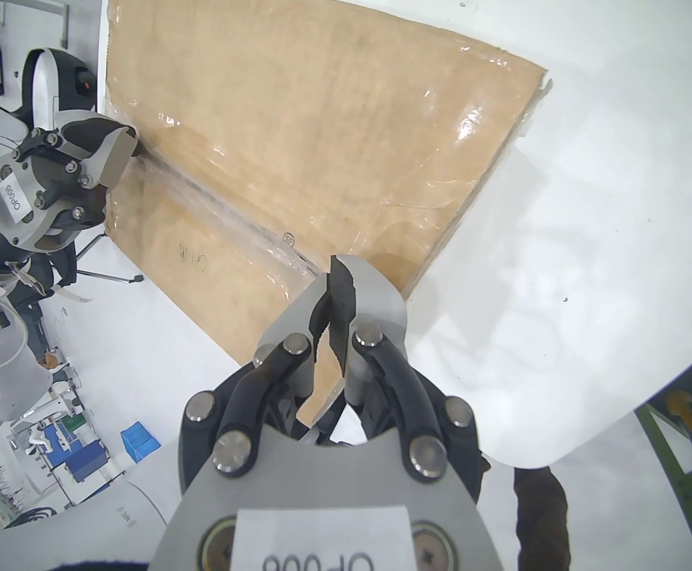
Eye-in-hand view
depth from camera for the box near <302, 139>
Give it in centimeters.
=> Along the camera's viewing axis, the box near <302, 139> is 13.1 cm out.
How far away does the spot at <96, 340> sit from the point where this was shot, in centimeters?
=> The spot at <96, 340> lies at roughly 282.6 cm from the camera.
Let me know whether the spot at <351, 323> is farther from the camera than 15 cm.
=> no
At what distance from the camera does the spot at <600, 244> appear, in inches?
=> The spot at <600, 244> lies at roughly 7.7 in from the camera.
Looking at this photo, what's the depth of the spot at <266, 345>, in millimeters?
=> The camera sees the spot at <266, 345> at a depth of 85 mm.
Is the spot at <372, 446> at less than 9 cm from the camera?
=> yes
